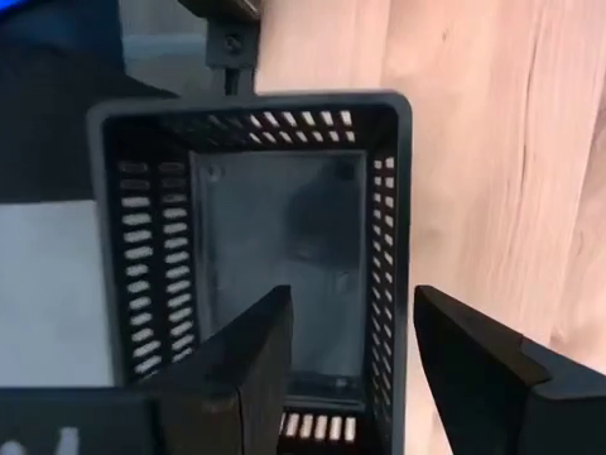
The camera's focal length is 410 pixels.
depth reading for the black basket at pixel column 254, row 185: 19.8 cm
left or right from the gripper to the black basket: left
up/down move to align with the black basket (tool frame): up: 0.6 cm
